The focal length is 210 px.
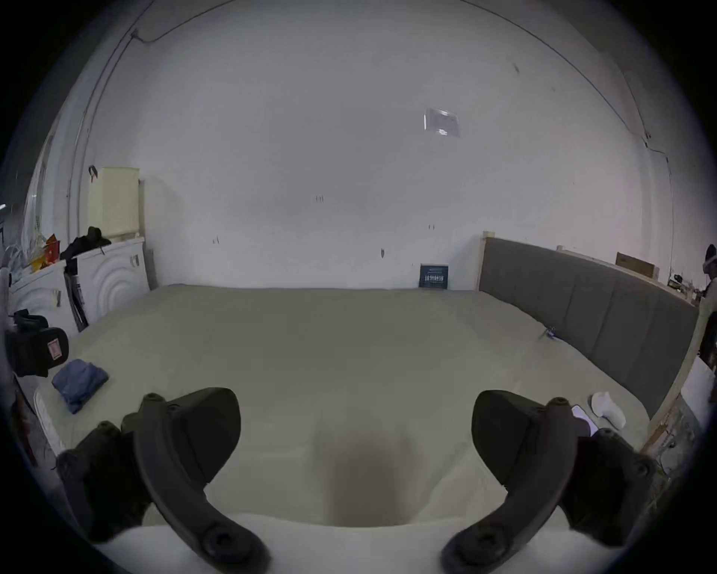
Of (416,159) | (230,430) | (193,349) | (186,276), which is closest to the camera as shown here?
(230,430)

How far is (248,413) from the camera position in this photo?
1.094 feet

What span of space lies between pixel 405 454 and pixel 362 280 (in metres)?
0.97

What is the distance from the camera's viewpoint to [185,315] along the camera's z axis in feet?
2.25

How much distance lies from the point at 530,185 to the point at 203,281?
2286mm

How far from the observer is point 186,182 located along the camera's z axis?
940mm

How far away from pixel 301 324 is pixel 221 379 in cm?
33.9

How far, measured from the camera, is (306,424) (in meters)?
0.33

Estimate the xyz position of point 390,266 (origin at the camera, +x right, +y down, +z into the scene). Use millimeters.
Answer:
(178, -117, 1173)

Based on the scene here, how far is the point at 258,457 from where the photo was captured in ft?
0.81

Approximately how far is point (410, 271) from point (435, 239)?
23.4cm

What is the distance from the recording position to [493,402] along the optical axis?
2.76 inches

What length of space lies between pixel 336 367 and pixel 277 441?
24.0 centimetres

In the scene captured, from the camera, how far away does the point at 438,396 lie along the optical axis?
1.306ft

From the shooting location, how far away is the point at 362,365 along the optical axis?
506mm

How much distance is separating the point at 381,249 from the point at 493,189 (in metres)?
0.83

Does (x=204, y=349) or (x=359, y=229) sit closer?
(x=204, y=349)

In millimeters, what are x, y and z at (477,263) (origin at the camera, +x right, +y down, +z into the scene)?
(743, -151, 1188)

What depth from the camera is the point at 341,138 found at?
953 millimetres

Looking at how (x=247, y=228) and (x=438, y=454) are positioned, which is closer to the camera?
(x=438, y=454)

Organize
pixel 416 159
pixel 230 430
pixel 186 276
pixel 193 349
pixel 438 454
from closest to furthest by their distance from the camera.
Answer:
pixel 230 430, pixel 438 454, pixel 193 349, pixel 416 159, pixel 186 276

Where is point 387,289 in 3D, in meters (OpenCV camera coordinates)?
(0.165, 0.009, 1.205)
